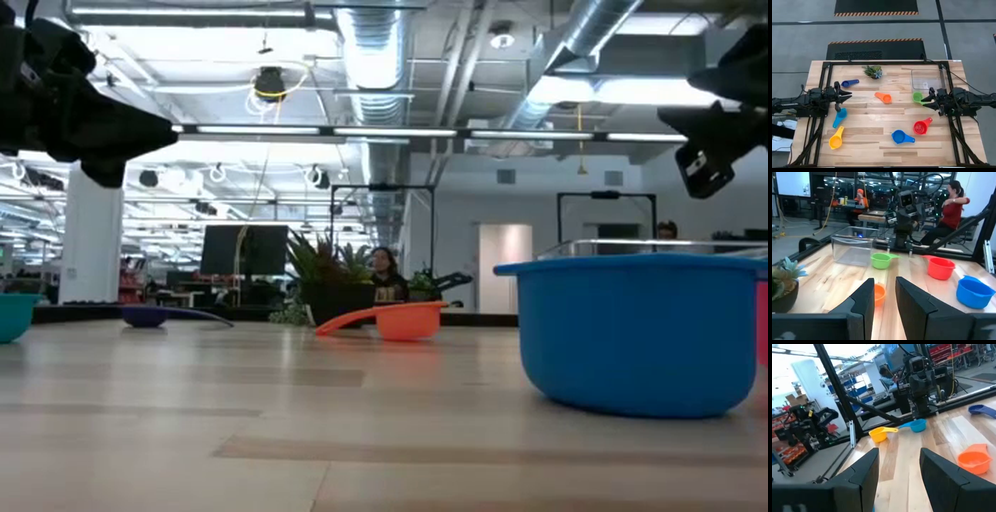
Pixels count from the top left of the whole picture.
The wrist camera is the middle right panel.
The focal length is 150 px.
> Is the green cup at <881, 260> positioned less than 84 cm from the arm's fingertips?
Yes.
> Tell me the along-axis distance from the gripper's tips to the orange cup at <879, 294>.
Roughly 23.5 cm.
